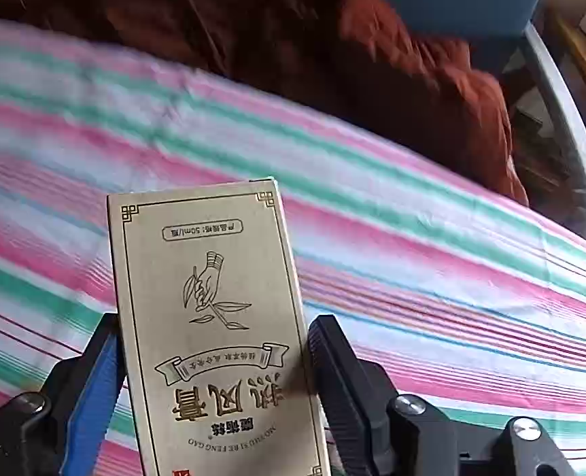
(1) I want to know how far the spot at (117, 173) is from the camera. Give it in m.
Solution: 0.254
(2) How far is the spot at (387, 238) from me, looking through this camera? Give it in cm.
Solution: 30.0
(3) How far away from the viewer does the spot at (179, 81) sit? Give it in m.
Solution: 0.310
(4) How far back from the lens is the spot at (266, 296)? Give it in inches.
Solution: 4.6
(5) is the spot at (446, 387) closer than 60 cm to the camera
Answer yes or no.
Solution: Yes
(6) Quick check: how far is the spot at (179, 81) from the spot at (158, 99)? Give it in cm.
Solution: 2.8
